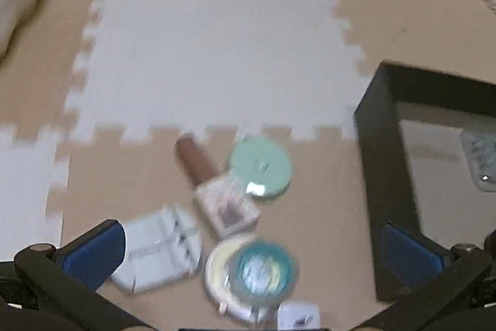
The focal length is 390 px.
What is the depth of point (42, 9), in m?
0.381
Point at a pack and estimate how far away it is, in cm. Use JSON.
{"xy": [494, 162], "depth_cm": 33.7}
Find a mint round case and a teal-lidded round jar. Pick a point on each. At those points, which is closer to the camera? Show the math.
Mint round case: pixel (261, 167), depth: about 29.2 cm
Teal-lidded round jar: pixel (254, 271), depth: about 22.8 cm
Compare the depths: 22.8 < 29.2
Closer to the camera: teal-lidded round jar
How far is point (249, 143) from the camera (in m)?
0.304
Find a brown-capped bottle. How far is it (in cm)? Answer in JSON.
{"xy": [213, 185], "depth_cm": 26.7}
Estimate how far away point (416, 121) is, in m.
0.355
